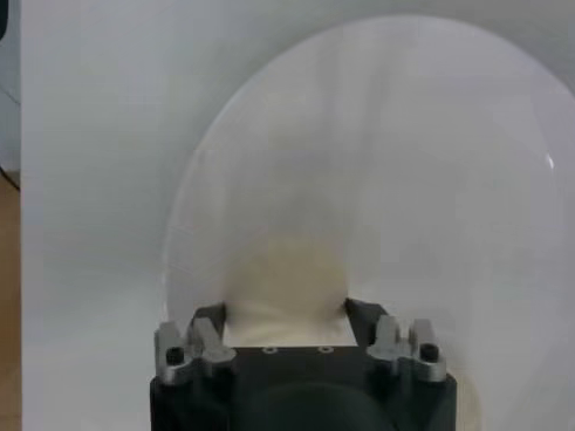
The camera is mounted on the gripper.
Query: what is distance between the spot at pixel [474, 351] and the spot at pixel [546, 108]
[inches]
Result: 6.8 in
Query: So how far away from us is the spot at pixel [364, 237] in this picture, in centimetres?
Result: Somewhere near 25.6 cm.
